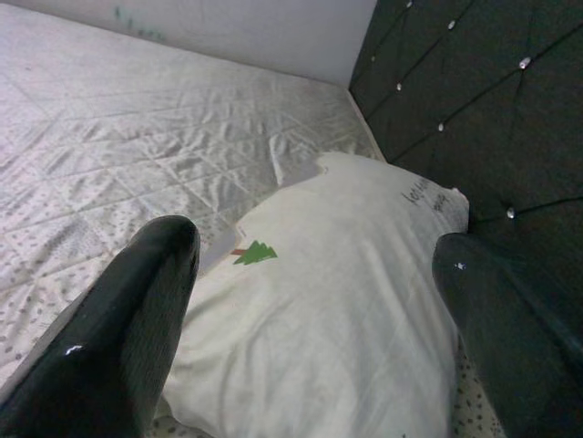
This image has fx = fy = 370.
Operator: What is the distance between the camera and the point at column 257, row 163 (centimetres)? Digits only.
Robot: 81.7
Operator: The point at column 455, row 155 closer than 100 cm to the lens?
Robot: yes
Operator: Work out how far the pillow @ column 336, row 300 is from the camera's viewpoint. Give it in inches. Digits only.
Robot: 14.2
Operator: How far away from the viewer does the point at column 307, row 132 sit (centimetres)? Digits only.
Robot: 100.3
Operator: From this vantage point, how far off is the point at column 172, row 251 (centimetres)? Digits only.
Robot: 8.1
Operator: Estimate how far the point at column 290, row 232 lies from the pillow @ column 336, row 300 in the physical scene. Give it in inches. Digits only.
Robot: 4.1
